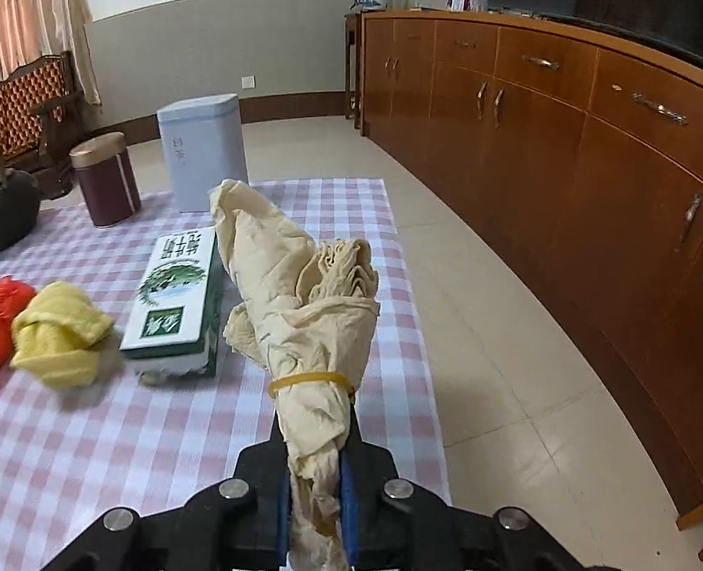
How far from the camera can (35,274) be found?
0.310 metres

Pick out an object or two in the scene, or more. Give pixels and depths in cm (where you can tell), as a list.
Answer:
- rubber band (310,377)
- wooden cabinets (613,153): 65.0 cm

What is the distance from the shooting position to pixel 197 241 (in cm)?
27.2

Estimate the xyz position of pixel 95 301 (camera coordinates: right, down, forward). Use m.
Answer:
(-0.224, 0.010, 0.275)

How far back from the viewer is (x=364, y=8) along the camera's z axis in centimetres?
188.2

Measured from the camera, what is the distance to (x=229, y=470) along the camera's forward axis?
0.566ft

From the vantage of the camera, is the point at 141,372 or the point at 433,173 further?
the point at 433,173

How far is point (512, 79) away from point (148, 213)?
100.6 centimetres

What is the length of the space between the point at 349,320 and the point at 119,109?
8.862 ft

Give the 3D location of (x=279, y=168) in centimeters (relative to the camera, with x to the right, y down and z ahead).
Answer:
(-32.4, -55.0, 168.0)

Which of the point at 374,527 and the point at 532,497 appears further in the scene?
the point at 532,497

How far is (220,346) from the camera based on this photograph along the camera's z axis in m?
0.241

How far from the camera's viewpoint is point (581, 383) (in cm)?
77.9

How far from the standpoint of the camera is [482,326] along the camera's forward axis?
917 mm

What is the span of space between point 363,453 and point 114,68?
271.5 cm

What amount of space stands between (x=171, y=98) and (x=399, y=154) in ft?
5.129

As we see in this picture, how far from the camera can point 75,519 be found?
133 millimetres

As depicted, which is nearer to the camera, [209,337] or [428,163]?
[209,337]
